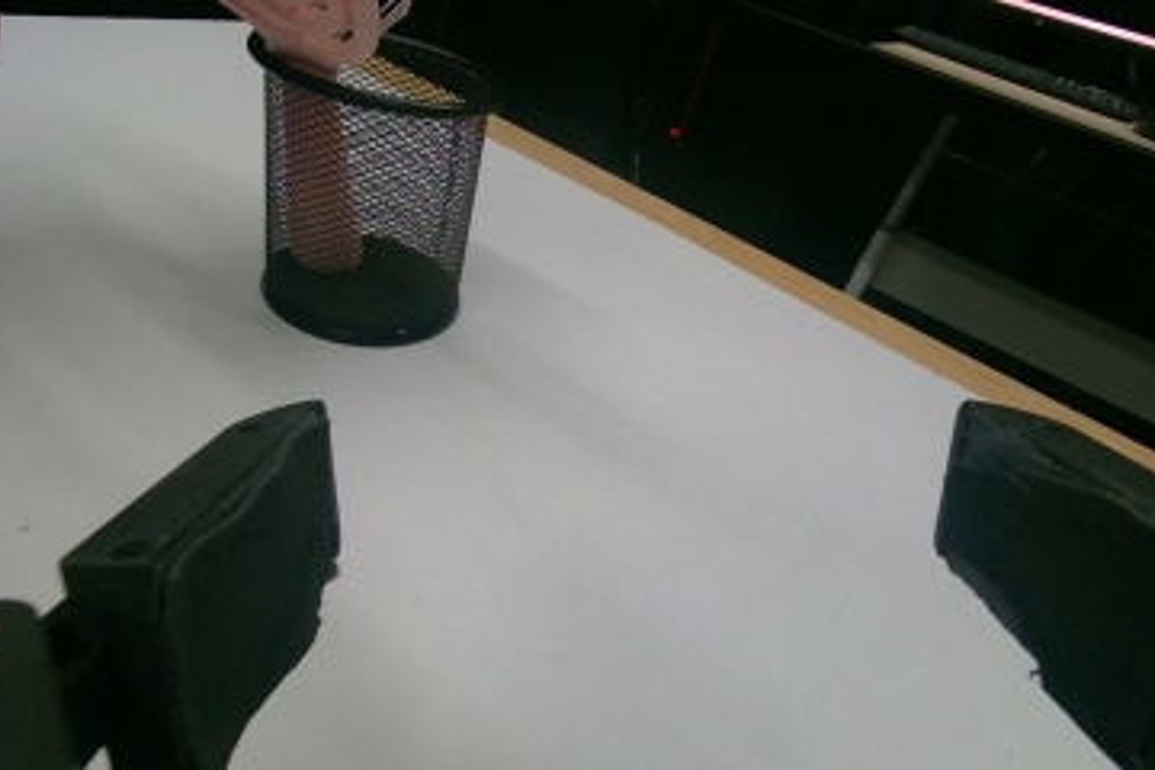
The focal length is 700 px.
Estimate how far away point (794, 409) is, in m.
0.325
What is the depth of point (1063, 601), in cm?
7.4
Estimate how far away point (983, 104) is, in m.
0.960
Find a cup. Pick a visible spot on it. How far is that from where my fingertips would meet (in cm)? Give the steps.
Where the fingertips would meet: pixel (634, 425), depth ~ 11.2 cm
Cup: pixel (367, 194), depth ~ 24.4 cm
Ahead = object depth - fingertip depth = 24.4 - 11.2 = 13.2 cm
Right of the fingertips ~ -8.3 cm
Down from the fingertips ~ -7.3 cm
Distance = sqrt(ahead**2 + right**2 + down**2) = sqrt(13.2**2 + (-8.3)**2 + (-7.3)**2) = 17.2 cm
